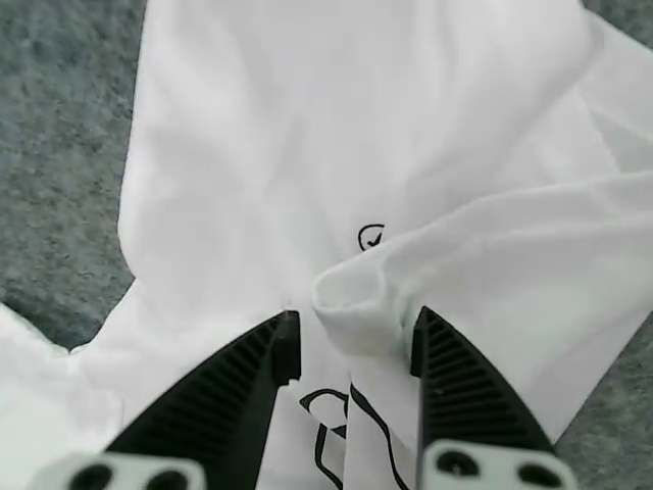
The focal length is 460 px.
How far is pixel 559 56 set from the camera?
10.8 cm

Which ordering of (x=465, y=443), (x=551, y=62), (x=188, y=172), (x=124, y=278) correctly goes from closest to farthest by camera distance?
(x=465, y=443), (x=551, y=62), (x=188, y=172), (x=124, y=278)

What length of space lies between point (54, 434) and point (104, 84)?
167 mm

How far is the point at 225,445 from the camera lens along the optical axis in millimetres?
84

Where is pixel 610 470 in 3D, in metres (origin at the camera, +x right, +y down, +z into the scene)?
(0.121, 0.094, 0.189)

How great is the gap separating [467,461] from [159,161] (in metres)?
0.110

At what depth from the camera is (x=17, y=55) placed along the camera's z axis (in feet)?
0.416

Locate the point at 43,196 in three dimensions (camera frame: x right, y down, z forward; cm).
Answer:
(-8.7, -1.4, 14.8)

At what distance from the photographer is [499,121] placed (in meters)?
0.116

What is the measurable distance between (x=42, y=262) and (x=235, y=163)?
0.273ft

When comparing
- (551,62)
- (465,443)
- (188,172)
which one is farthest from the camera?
(188,172)

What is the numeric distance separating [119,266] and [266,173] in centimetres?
6.5

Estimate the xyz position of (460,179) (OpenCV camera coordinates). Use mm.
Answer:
(39, -16, 124)

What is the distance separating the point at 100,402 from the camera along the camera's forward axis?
186mm

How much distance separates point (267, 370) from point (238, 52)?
0.082 m

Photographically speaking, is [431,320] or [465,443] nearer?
[465,443]

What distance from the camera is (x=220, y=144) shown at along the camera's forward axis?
12.9cm

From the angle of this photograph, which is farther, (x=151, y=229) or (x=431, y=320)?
(x=151, y=229)

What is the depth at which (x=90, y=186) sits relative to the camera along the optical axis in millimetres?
145

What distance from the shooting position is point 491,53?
0.358 ft

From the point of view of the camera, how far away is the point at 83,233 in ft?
0.505
